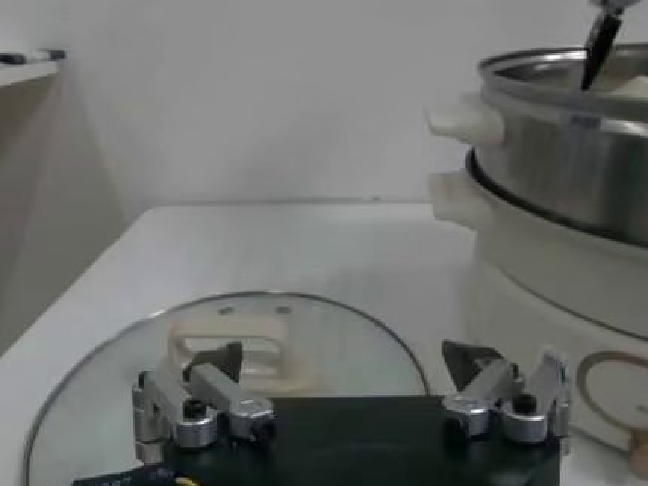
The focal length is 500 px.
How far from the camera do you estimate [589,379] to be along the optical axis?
0.997 feet

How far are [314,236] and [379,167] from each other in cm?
15.0

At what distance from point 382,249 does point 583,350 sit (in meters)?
0.299

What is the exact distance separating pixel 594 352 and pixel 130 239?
20.76 inches

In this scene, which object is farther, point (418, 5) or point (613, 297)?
point (418, 5)

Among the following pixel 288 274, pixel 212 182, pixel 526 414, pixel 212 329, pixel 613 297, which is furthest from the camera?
pixel 212 182

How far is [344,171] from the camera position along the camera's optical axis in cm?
69.3

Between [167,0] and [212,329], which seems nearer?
[212,329]

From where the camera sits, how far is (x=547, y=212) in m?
0.287

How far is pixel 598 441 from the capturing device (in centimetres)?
32.7

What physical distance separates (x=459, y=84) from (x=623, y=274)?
1.386 ft

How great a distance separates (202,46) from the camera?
63.0 centimetres

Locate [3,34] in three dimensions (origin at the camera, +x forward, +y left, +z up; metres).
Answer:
(0.640, 0.423, 0.276)

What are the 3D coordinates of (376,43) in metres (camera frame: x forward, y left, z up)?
(0.614, -0.065, 0.248)

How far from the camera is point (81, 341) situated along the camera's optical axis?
0.444m

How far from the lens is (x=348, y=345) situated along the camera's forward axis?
1.385ft

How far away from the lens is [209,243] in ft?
2.000

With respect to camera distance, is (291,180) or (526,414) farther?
(291,180)

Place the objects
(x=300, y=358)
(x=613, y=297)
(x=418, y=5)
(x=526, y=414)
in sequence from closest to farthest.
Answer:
(x=526, y=414) < (x=613, y=297) < (x=300, y=358) < (x=418, y=5)

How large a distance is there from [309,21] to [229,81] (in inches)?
5.07

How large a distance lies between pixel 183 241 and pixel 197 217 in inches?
2.94

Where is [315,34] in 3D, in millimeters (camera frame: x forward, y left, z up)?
(614, 11, 260)

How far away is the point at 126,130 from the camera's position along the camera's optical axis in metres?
0.686
